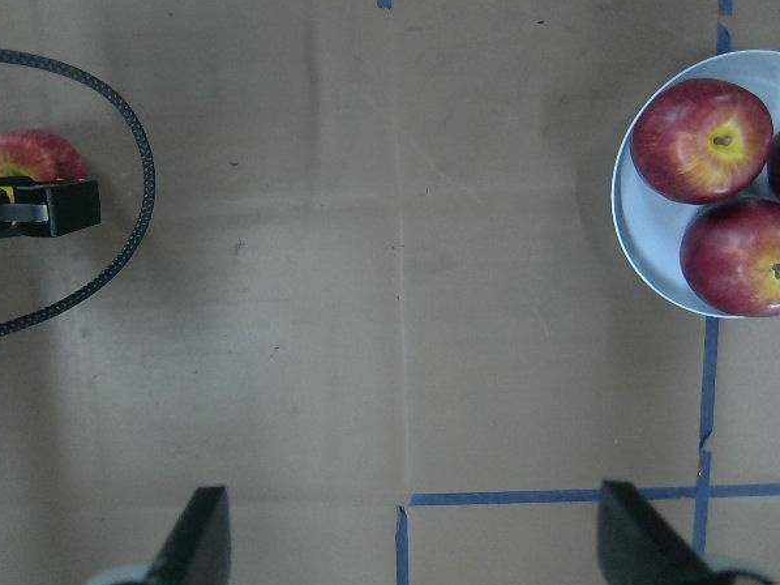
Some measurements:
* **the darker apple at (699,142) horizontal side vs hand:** right
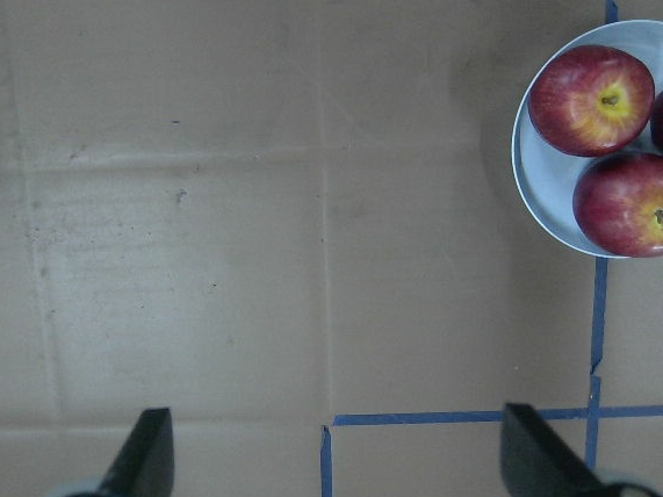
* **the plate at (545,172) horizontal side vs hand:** right
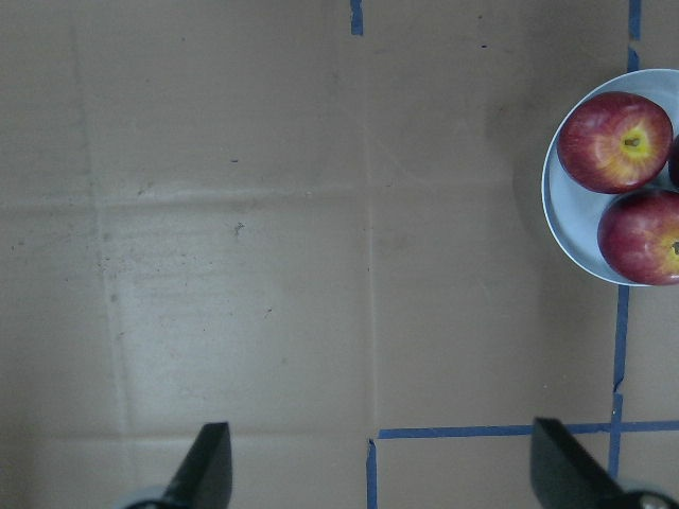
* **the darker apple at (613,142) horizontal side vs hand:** right
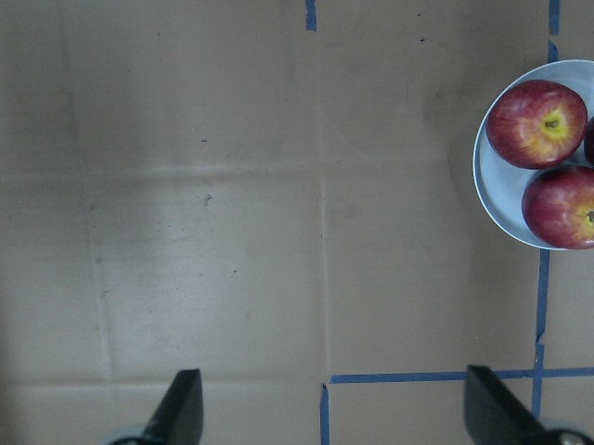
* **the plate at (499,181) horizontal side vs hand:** right
